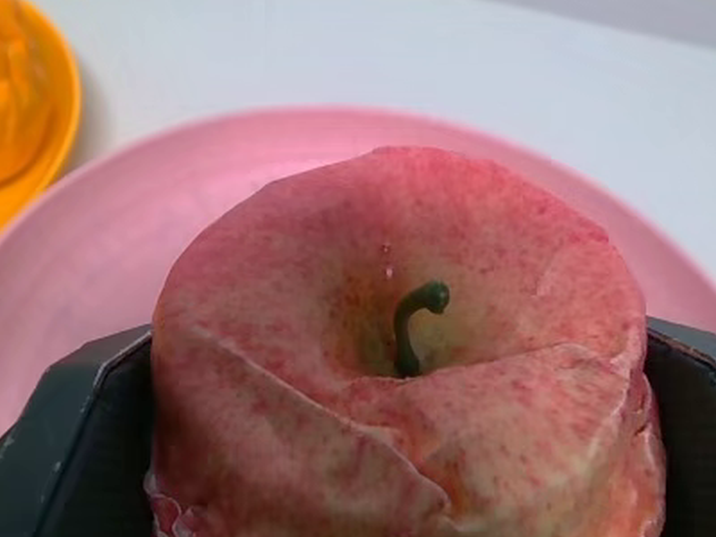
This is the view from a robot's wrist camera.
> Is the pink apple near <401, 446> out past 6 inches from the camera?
nope
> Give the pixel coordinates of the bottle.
I don't see the bottle anywhere in the frame.
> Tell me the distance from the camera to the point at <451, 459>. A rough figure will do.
From the lens, the point at <451, 459> is about 3 inches away.
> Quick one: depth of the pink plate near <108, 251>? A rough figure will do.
From the lens, the pink plate near <108, 251> is about 8 inches away.
